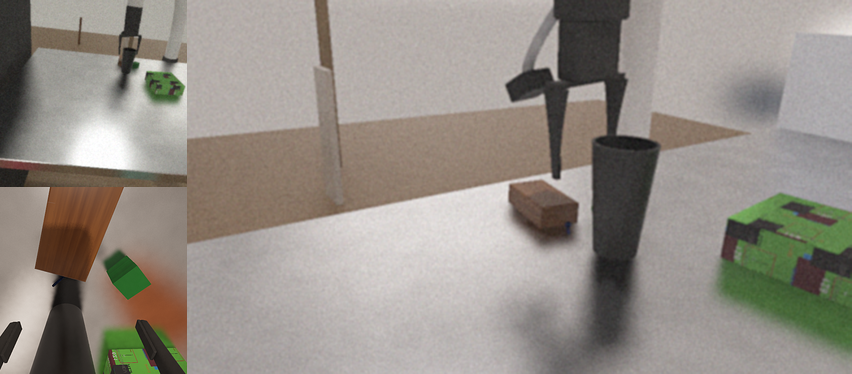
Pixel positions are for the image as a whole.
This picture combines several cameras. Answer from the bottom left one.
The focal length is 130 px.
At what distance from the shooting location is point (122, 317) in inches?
7.83

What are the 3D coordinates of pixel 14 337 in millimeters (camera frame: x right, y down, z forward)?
(-51, 36, 81)

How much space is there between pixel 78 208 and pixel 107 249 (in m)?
0.057

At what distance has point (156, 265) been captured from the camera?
0.533 feet

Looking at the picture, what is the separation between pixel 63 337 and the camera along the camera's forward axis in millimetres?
123

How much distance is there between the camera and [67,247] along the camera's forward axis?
11.0 cm

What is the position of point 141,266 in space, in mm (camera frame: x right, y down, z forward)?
(54, -17, 160)

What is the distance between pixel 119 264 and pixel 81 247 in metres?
0.053

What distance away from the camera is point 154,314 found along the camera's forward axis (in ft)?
0.670

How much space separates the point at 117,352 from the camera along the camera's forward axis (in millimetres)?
230

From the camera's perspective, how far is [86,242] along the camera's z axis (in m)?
0.111

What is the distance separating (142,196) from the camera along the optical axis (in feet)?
0.408

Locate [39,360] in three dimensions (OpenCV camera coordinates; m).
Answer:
(-0.045, 0.066, 0.108)

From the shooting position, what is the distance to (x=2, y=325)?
0.574ft
